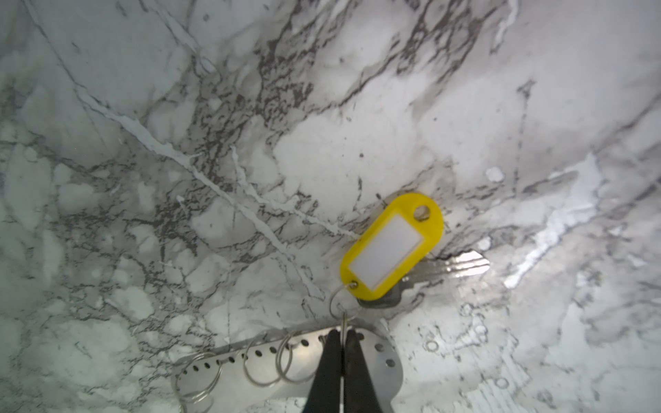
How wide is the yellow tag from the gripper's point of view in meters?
Approximately 0.022 m
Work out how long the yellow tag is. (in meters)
Approximately 0.044 m
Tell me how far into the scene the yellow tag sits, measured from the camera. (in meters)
Approximately 0.090 m
